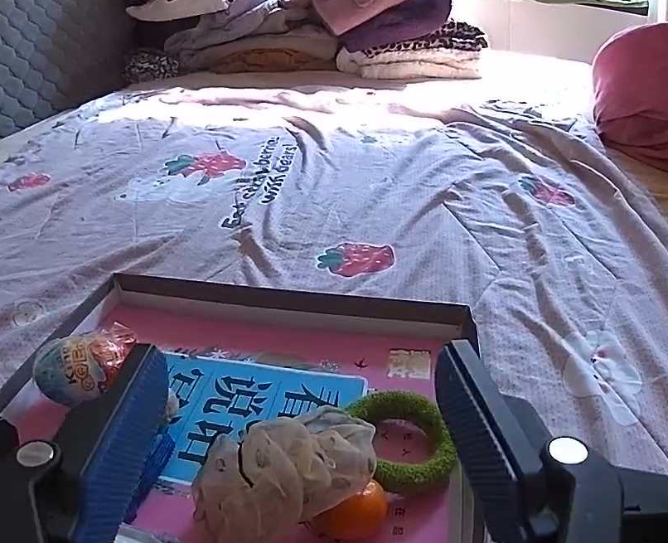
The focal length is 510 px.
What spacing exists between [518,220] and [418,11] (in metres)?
0.809

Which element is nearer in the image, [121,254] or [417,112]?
[121,254]

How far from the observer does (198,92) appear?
958mm

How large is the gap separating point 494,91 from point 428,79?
18.7cm

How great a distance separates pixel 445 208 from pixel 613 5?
2665 millimetres

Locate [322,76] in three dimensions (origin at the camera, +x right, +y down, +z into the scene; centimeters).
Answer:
(-2.4, -47.1, 117.5)

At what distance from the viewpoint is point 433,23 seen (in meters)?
1.124

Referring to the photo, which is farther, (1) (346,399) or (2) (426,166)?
(2) (426,166)

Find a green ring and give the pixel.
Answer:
(406, 439)

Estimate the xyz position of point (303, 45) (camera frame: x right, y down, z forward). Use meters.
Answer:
(-0.075, -0.585, 1.229)

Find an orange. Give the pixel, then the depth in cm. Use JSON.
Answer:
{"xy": [354, 511], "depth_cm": 23.2}

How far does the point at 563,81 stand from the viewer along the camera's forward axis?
3.750 feet

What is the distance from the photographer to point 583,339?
37.7 centimetres

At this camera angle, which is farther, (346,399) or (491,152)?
(491,152)

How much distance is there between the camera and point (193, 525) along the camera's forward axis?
248 millimetres

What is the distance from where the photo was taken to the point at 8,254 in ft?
1.589

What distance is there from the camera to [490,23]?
2497mm

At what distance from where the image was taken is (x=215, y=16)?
3.942 feet

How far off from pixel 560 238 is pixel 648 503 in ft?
1.576
